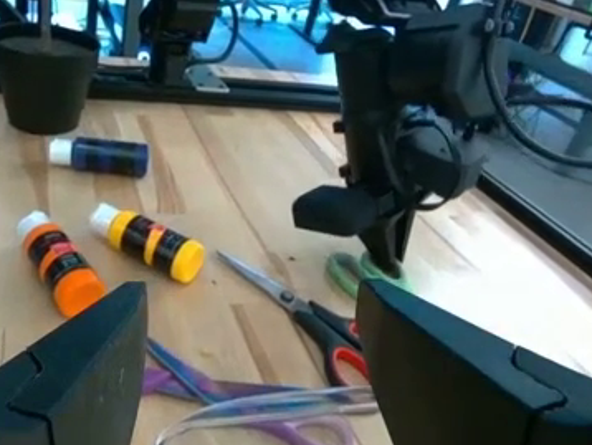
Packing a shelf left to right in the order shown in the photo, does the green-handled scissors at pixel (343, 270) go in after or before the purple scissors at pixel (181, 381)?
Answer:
After.
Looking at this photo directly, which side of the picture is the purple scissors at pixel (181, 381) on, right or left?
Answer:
Left.
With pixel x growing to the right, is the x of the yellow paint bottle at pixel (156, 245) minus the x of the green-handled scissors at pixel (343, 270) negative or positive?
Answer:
Negative.
